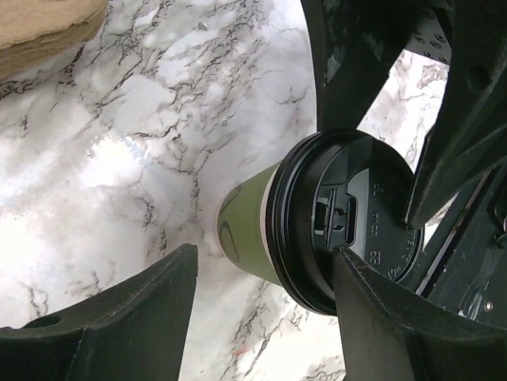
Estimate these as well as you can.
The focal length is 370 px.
Moving straight along its axis, the tool tip reaches the level of the round black sip lid at pixel [340, 189] after 2.5 centimeters.
Moving straight along its axis, the tool tip reaches the level of the brown pulp cup carrier at pixel [30, 16] after 7.7 centimeters.
For the fingers to line up with the round black sip lid at pixel [340, 189], the hand should shift 3.2 centimeters to the right.
In the photo, the brown pulp cup carrier at pixel [30, 16] is found to the left of the gripper.
